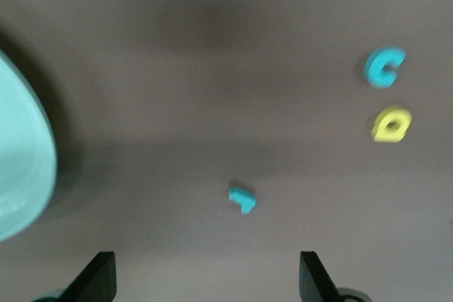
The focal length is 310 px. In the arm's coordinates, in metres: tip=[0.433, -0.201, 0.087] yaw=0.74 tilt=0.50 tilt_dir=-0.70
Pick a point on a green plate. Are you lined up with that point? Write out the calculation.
Green plate: at (10, 143)
Spot straight below the gripper: (205, 153)
Gap right in the picture ≈ -0.134 m
Gap up in the picture ≈ 0.024 m
Picture right, in the arm's axes = (cos(yaw), sin(yaw)) = (cos(0.74), sin(0.74)) = (0.738, 0.674)
Picture up, in the arm's axes = (-sin(yaw), cos(yaw)) = (-0.674, 0.738)
Move = gap right × picture right + gap up × picture up = -0.134 × (0.738, 0.674) + 0.024 × (-0.674, 0.738) = (-0.115, -0.073) m
New position = tip + move = (0.433, -0.201) + (-0.115, -0.073) = (0.318, -0.274) m
Distance to move = √((-0.115)² + (-0.073)²) = 0.136 m
Lined up (within 0.02 m)? 0.136 ≥ 0.02, so no
